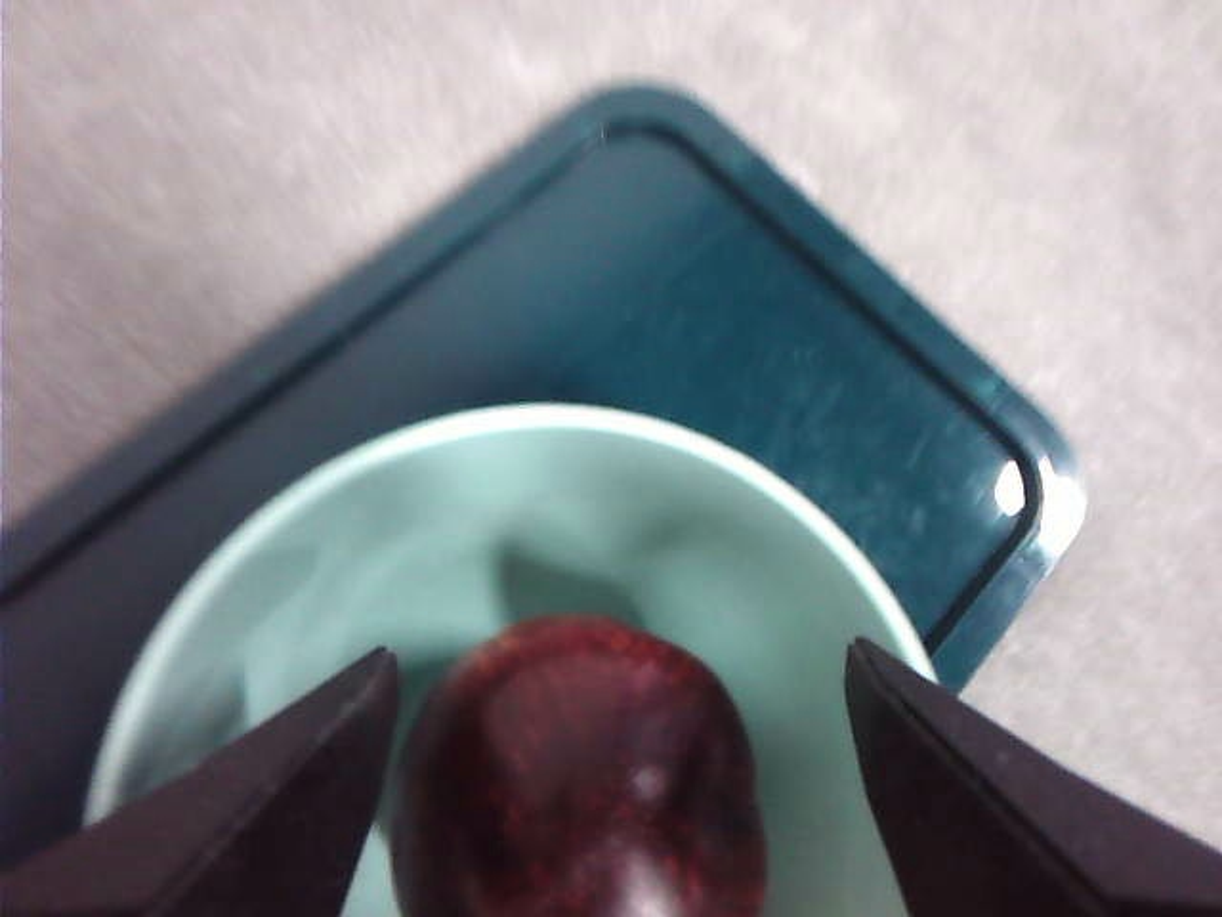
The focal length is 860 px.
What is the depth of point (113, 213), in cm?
19.8
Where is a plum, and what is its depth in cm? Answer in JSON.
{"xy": [583, 774], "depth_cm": 11.7}
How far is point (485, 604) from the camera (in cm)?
17.8
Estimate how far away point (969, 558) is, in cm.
20.6
